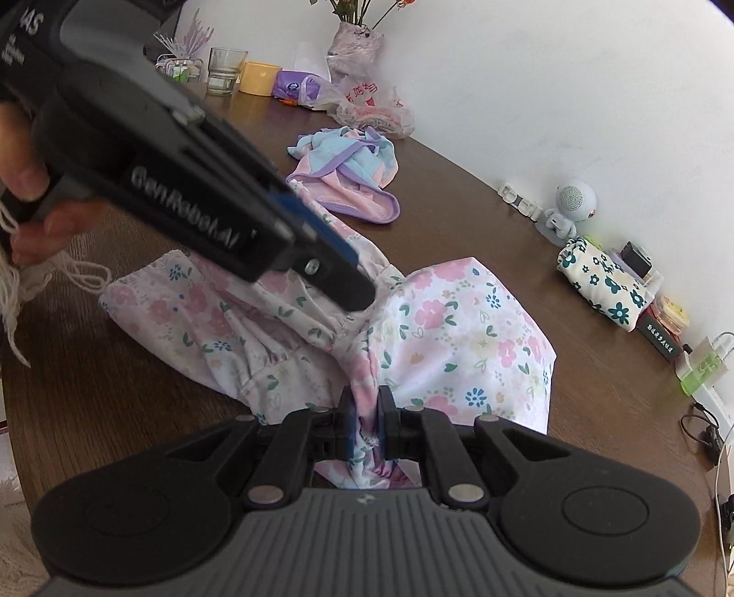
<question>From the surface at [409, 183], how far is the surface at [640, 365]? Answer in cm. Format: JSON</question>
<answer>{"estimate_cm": 42.0}</answer>
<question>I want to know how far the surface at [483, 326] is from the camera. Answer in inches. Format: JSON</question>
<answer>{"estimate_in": 6.4}</answer>
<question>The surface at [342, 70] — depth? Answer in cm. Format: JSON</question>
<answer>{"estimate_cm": 65.2}</answer>
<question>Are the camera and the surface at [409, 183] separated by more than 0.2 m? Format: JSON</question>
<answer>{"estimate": true}</answer>
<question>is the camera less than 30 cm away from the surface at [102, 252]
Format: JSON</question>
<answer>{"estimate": true}</answer>
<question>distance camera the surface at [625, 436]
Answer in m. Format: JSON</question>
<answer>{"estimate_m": 0.239}</answer>
